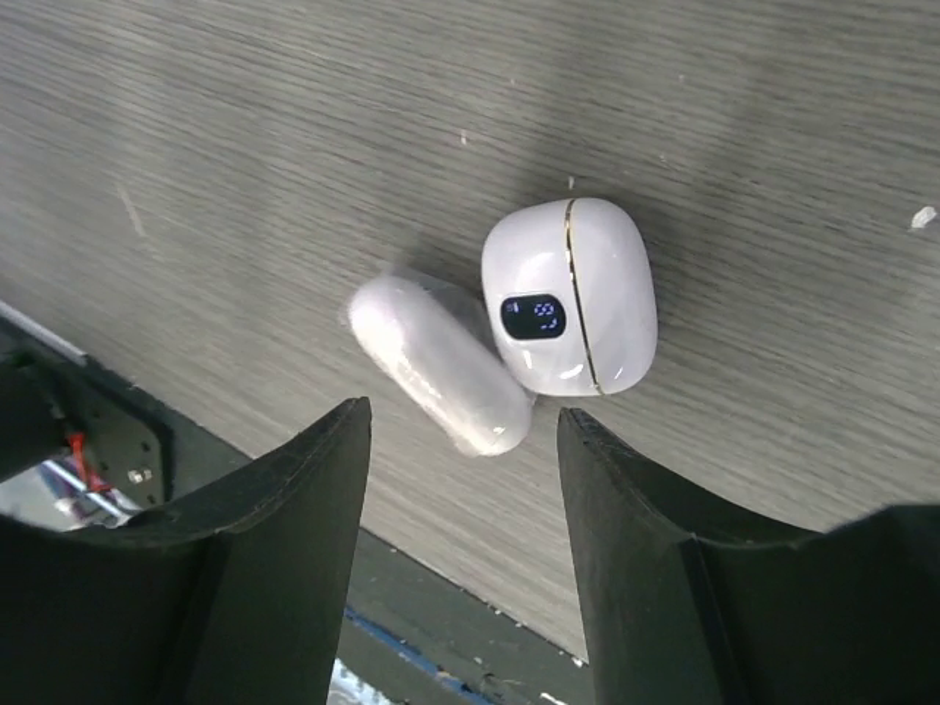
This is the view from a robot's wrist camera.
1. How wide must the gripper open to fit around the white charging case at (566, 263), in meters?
0.044
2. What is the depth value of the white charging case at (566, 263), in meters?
0.141
